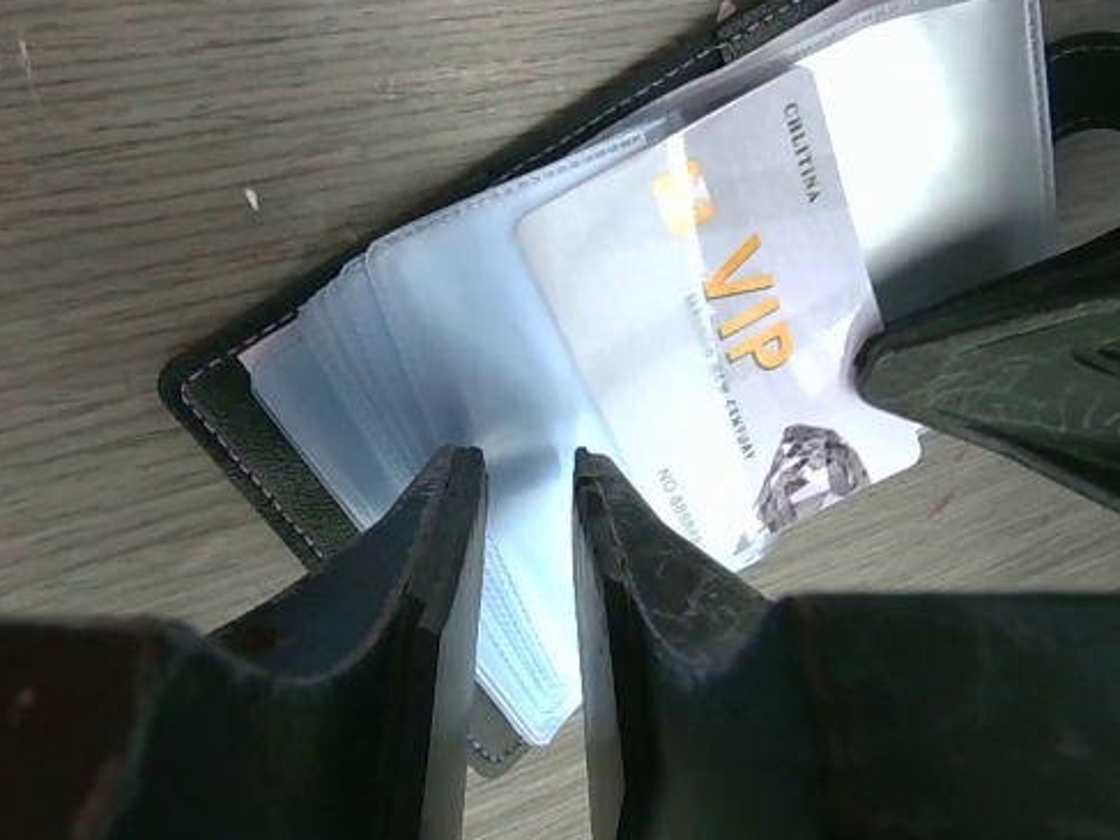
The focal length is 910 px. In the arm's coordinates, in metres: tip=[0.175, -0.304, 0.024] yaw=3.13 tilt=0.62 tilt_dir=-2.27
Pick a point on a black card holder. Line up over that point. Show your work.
Black card holder: at (205, 390)
Going straight down, the gripper lands at: (514, 461)
Offset right in the image ≈ -0.045 m
Offset up in the image ≈ 0.018 m
Image right, in the arm's axes = (cos(yaw), sin(yaw)) = (cos(3.13), sin(3.13)) = (-1.000, 0.012)
Image up, in the arm's axes = (-sin(yaw), cos(yaw)) = (-0.012, -1.000)
Move = offset right · image right + offset up · image up = -0.045 · (-1.000, 0.012) + 0.018 · (-0.012, -1.000) = (0.045, -0.019) m
New position = tip + move = (0.175, -0.304) + (0.045, -0.019) = (0.220, -0.323) m
Length of the move = √(0.045² + (-0.019)²) = 0.049 m
Already lined up (within 0.02 m)? 0.049 ≥ 0.02, so no
